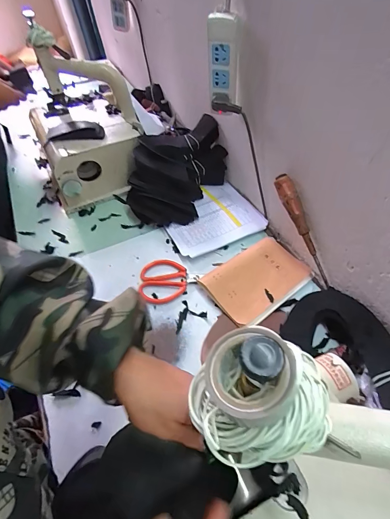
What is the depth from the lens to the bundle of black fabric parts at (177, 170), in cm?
78.7
